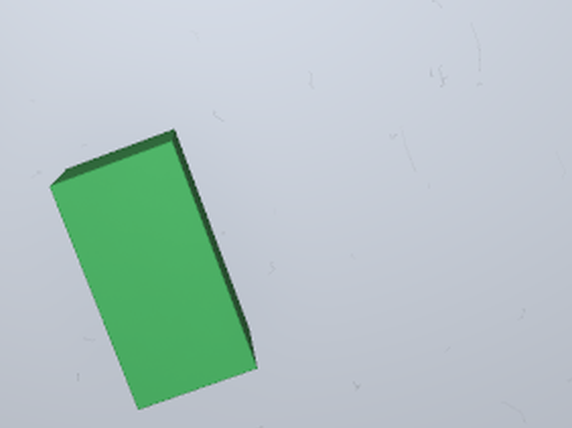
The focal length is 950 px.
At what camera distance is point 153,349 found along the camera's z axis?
1.264ft

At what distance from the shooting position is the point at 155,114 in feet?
1.380

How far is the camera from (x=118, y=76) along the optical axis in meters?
0.416

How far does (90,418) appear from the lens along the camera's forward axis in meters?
0.443

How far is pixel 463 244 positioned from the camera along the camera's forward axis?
1.460 feet

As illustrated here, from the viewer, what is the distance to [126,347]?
0.384m

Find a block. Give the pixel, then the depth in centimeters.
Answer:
[155,268], 37.9 centimeters
